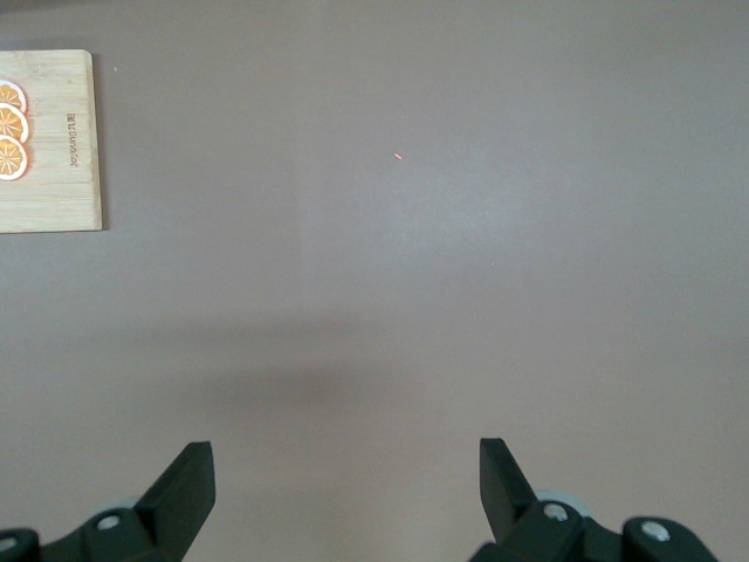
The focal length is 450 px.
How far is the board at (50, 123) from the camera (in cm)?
58.9
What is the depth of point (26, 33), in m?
0.606
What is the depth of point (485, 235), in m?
0.622
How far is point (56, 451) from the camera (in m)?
0.649
